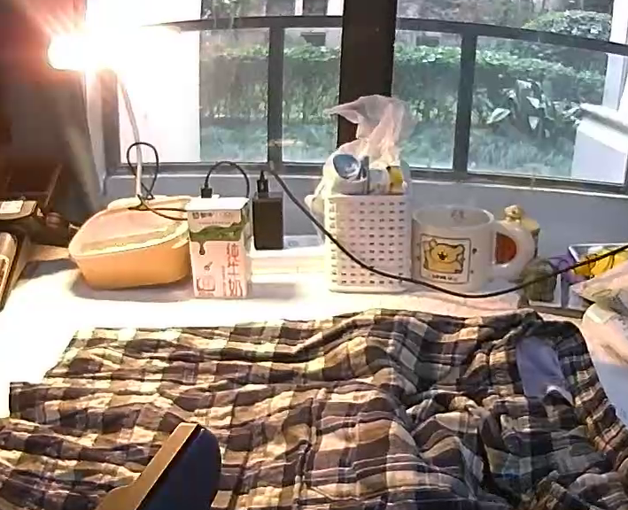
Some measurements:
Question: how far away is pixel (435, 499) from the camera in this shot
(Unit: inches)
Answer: 9.6

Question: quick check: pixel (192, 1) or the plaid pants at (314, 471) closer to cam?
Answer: plaid pants at (314, 471)

